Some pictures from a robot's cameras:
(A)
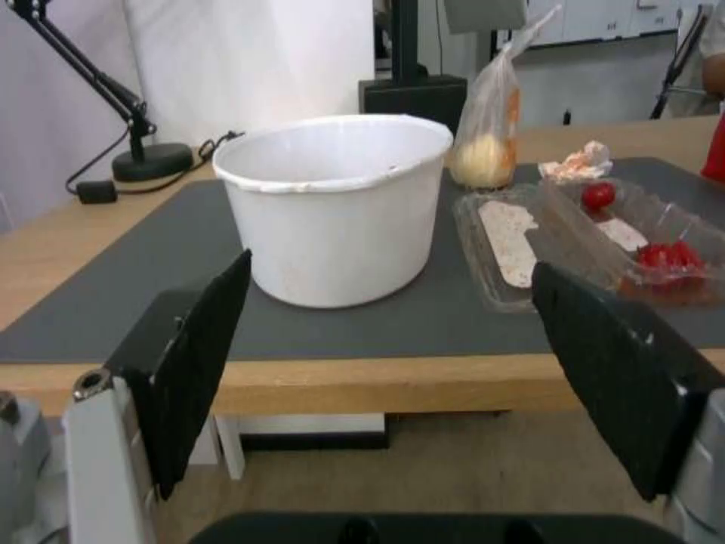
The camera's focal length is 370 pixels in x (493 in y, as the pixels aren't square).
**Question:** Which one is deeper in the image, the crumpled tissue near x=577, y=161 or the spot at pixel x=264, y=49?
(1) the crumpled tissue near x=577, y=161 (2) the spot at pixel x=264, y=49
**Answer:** 2

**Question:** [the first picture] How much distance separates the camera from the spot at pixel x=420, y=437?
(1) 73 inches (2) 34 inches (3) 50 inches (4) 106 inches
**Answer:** 3

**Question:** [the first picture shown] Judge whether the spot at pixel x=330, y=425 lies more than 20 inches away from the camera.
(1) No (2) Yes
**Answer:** 2

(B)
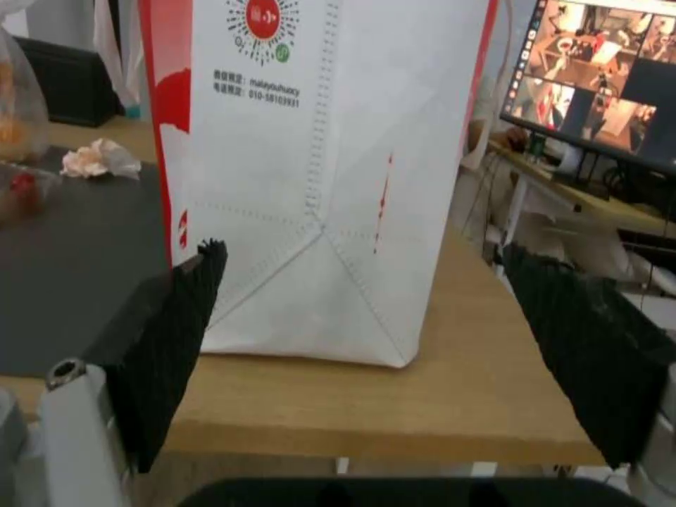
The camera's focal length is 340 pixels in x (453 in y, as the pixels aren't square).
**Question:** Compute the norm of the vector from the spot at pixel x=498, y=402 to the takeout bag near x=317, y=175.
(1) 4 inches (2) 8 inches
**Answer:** 2

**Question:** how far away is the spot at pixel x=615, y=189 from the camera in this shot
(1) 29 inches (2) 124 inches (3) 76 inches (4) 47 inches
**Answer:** 4

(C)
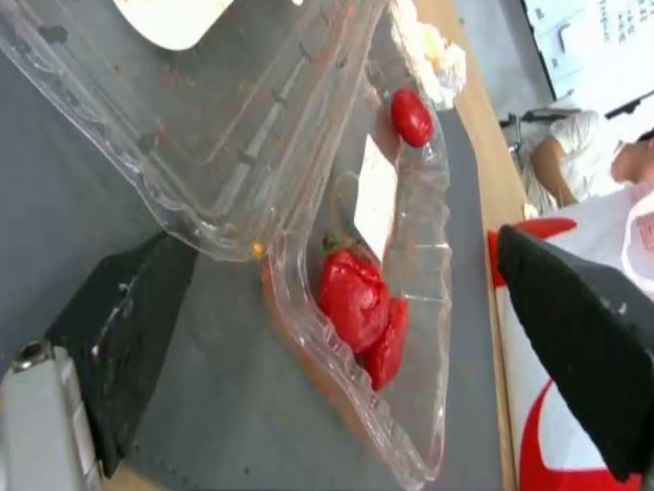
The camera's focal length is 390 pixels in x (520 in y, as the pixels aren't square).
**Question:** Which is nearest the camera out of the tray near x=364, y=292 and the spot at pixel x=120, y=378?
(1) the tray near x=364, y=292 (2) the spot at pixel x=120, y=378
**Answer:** 2

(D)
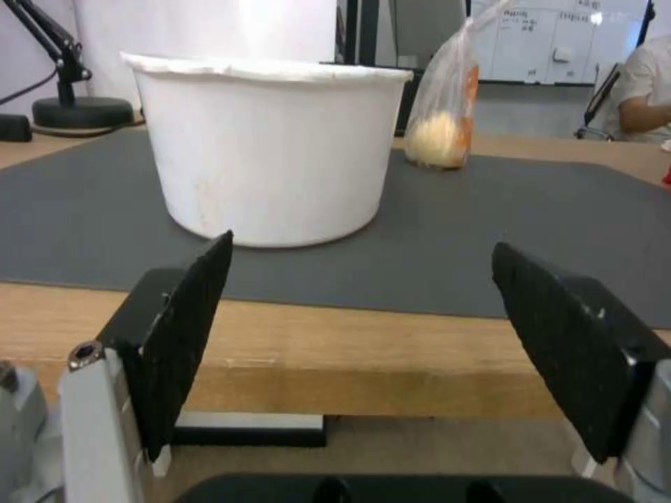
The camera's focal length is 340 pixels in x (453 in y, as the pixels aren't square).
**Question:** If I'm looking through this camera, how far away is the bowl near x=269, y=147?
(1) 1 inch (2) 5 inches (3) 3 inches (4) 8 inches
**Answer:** 4

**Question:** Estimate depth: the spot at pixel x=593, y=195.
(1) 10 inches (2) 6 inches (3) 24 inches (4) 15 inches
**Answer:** 4

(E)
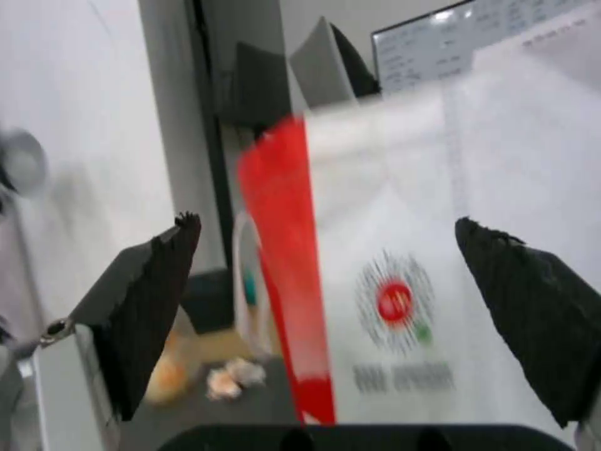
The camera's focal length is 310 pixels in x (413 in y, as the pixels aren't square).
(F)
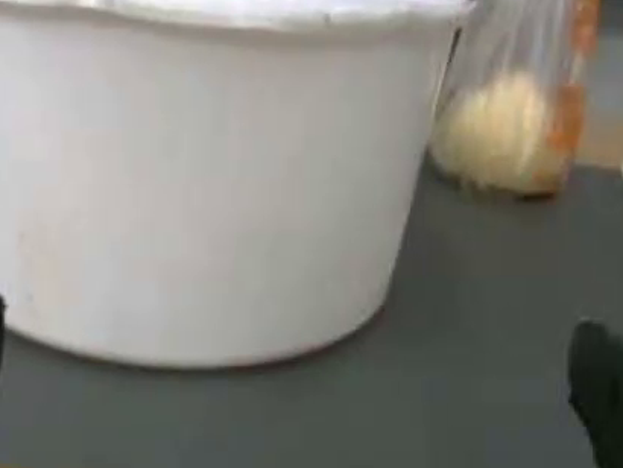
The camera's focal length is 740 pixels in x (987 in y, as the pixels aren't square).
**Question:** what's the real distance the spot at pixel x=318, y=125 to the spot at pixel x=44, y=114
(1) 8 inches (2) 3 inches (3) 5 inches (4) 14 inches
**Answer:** 2

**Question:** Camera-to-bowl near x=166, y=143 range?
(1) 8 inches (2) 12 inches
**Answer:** 1

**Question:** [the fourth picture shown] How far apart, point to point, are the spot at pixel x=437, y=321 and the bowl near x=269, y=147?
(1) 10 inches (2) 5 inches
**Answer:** 2

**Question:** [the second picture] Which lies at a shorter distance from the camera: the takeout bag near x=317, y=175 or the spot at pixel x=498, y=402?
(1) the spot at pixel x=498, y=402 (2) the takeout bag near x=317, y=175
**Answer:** 2

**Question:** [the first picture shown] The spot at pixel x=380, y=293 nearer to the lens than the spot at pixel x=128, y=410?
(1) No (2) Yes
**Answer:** 1

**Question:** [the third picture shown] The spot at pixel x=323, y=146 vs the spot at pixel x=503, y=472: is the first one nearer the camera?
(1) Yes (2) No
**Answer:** 1

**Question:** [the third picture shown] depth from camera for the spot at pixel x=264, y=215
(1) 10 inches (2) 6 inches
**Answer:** 2

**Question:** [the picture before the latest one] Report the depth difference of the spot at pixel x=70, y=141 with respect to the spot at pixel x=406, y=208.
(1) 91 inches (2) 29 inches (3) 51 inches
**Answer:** 2

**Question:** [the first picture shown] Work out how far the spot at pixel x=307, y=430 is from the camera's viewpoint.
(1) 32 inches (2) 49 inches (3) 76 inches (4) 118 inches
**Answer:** 2

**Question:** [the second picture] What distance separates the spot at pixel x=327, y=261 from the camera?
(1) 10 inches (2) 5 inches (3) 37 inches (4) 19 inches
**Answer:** 1

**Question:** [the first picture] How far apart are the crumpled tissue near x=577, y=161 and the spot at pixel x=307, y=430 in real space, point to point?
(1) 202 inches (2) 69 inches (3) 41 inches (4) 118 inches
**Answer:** 3

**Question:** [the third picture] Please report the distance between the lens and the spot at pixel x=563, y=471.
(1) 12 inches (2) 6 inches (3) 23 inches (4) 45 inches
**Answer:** 1

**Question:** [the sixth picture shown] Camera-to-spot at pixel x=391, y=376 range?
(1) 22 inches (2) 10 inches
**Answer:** 2

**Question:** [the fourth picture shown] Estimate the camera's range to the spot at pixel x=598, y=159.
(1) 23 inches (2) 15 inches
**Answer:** 1

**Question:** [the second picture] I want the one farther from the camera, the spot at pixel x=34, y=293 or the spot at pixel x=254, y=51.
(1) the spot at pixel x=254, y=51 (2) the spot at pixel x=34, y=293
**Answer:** 2

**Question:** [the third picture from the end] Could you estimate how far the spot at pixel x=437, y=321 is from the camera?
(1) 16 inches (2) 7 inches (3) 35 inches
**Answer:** 2

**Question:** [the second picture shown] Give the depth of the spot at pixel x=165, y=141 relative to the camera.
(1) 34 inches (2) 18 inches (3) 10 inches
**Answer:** 3

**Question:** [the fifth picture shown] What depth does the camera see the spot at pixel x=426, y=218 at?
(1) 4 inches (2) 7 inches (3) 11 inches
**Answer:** 2

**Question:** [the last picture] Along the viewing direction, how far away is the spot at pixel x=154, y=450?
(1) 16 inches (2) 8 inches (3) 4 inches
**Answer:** 2

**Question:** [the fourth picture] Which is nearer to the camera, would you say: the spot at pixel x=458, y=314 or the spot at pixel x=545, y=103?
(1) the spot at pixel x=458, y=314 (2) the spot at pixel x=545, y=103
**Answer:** 1

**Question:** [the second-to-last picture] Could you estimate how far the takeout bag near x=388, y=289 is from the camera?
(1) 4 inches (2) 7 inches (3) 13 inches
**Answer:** 2

